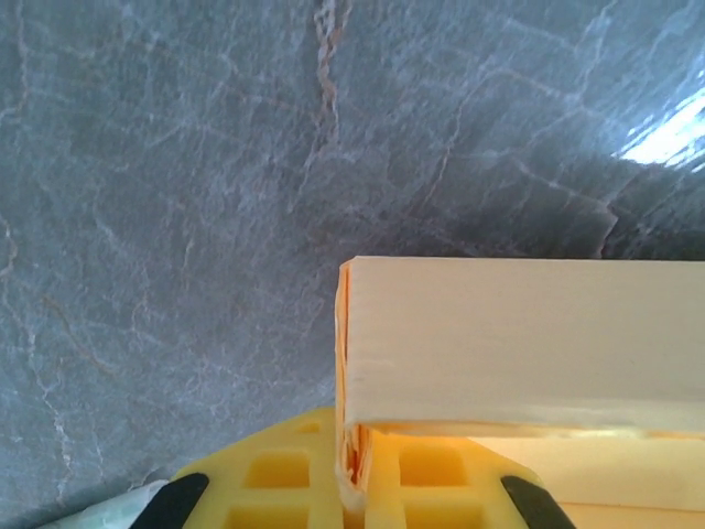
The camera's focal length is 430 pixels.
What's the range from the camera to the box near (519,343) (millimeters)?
66
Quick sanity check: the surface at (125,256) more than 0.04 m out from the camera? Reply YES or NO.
YES
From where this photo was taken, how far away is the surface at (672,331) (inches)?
2.7
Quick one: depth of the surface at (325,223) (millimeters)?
96
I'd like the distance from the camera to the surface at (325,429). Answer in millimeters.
79
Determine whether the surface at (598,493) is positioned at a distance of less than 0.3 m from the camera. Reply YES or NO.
YES
